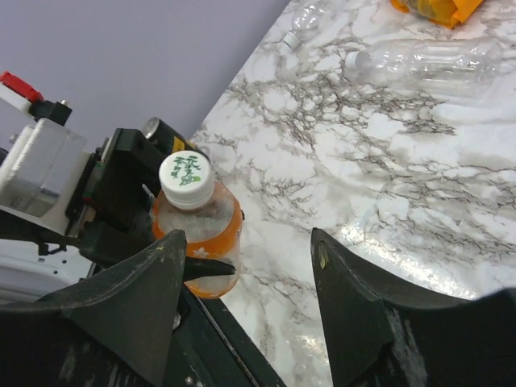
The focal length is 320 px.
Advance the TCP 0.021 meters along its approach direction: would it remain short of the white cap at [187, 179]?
yes

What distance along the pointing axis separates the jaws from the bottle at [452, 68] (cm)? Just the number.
33.2

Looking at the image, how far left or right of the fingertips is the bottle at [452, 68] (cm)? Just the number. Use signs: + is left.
-27.6

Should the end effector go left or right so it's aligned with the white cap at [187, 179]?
left

